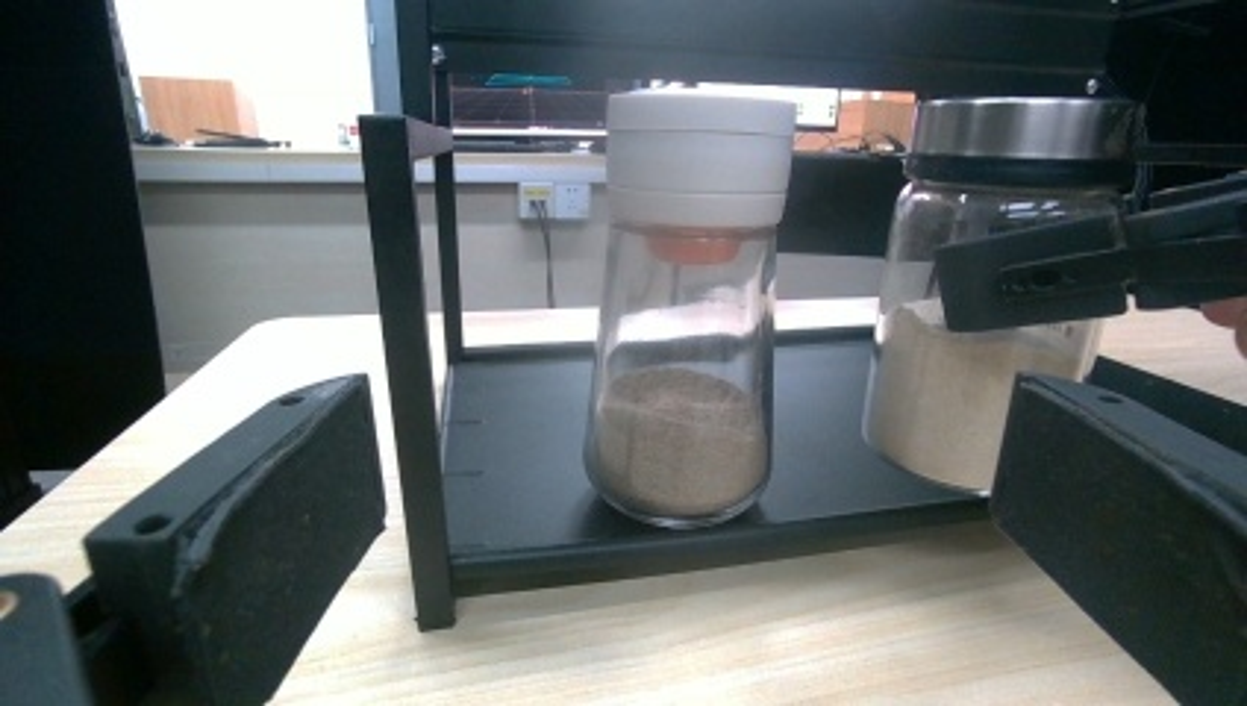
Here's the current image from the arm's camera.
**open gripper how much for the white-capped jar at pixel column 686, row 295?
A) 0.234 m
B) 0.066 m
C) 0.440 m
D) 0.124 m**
B

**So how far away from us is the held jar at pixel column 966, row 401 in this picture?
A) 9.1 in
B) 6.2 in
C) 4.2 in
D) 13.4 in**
A

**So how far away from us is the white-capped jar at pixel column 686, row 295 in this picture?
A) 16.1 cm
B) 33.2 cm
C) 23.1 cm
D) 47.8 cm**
C

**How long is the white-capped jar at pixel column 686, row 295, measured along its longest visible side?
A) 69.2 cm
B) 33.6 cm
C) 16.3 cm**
C

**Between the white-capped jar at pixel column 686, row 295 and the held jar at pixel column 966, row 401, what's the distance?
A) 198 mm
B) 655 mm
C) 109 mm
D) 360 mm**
C

